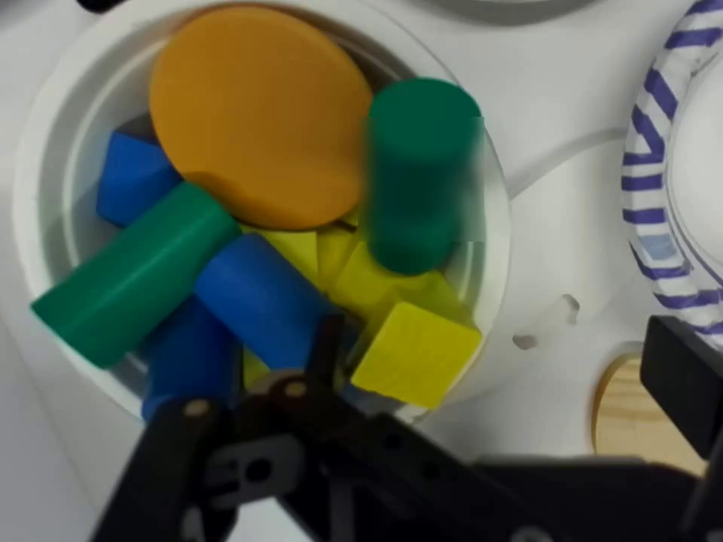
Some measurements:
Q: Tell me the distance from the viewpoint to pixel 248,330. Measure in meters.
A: Approximately 0.174 m.
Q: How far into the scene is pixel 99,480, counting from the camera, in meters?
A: Roughly 0.270 m from the viewpoint.
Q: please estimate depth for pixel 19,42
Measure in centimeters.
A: 22.0 cm or so.
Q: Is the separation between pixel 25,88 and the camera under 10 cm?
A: Nope.
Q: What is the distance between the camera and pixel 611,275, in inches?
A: The depth is 8.4 in.
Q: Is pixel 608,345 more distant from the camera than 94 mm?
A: Yep.
